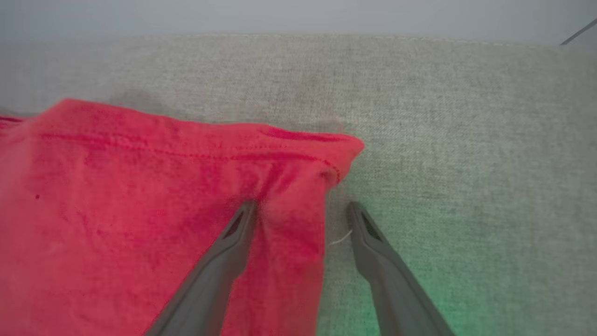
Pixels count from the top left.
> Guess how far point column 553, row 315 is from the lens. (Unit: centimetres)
8.2 cm
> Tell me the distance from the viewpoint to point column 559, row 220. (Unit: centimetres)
8.8 cm
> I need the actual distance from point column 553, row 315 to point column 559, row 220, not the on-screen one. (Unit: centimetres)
3.7 cm
